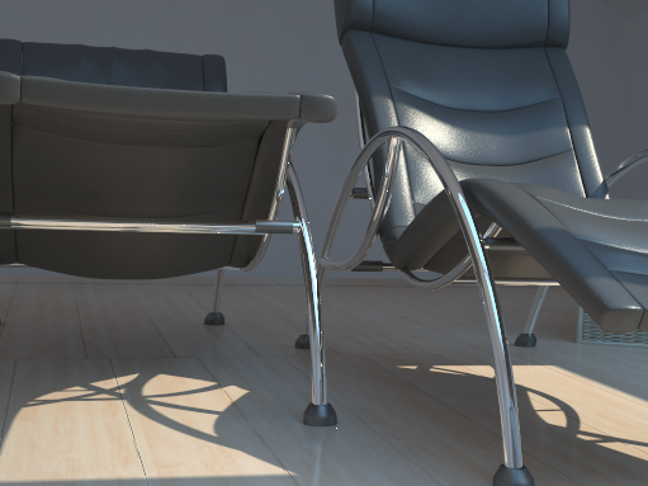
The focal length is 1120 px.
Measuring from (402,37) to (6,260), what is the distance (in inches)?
50.9

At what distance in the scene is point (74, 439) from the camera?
7.51 ft

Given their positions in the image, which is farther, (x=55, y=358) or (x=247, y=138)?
(x=55, y=358)

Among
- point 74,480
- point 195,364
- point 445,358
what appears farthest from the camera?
point 445,358

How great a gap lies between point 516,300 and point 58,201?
3063mm

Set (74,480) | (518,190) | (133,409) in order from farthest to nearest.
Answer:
(133,409)
(518,190)
(74,480)

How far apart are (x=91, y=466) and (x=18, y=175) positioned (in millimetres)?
886

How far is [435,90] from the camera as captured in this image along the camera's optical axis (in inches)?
128

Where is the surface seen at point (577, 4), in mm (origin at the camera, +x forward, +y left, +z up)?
(6057, -1382, 1303)

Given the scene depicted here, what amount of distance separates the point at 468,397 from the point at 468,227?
77 centimetres

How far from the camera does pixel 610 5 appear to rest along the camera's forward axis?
6062mm

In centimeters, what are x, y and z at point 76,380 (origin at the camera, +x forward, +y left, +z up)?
(295, 63, -35)

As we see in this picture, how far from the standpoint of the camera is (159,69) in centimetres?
381

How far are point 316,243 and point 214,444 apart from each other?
3568mm

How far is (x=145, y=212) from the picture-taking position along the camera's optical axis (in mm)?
2818

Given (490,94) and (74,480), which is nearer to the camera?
(74,480)

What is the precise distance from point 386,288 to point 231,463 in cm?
370

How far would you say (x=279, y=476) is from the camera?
6.65 feet

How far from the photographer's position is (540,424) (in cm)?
251

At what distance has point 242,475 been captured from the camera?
2.03 m

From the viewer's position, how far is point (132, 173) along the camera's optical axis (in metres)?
2.67

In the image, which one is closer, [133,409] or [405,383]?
[133,409]

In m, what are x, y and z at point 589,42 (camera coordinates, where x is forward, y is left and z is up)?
(6.08, -1.45, 1.10)
